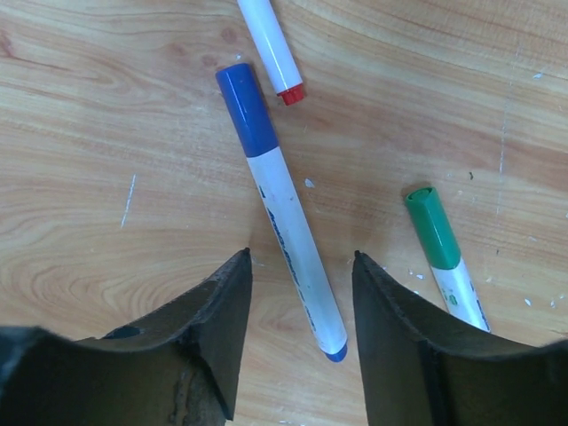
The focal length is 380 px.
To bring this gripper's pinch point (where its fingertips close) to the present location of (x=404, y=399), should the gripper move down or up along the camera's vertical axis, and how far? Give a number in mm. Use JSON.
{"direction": "down", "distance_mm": 18}

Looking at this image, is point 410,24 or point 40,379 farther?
point 410,24

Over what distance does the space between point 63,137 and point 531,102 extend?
172 mm

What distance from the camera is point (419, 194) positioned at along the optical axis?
14.1 centimetres

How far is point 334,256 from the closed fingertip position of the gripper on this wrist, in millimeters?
15

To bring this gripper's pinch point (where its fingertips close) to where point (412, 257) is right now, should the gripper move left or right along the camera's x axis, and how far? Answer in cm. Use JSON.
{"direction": "right", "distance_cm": 4.5}

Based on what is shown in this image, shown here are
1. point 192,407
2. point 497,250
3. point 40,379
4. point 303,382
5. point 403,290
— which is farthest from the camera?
point 303,382

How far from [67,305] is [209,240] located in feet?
0.237

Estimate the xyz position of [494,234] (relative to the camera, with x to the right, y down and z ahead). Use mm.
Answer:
(84, 9, 148)

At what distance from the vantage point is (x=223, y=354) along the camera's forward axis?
0.098m

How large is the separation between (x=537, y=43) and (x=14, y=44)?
0.180 metres

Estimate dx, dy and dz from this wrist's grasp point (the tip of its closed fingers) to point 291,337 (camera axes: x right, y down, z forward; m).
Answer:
(-0.004, 0.036, 0.020)

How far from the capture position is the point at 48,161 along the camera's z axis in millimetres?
151

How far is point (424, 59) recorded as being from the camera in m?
0.130

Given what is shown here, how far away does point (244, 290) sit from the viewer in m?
0.134

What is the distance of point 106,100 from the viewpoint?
0.465ft

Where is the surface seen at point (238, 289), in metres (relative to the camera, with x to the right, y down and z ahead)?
(-0.014, 0.024, 0.119)

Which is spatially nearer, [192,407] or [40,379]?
[40,379]

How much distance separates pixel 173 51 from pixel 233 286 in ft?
0.275

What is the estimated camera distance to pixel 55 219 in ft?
0.519

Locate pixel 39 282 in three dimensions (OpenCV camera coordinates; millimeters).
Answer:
(-104, 30, 168)

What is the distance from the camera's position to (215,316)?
0.088 metres

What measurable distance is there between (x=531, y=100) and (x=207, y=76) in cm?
11.6

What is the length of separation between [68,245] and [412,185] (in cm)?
14.0

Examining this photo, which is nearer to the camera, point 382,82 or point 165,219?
point 382,82

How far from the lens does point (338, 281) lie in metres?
0.159

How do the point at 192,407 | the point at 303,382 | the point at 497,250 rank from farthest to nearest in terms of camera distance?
the point at 303,382, the point at 497,250, the point at 192,407
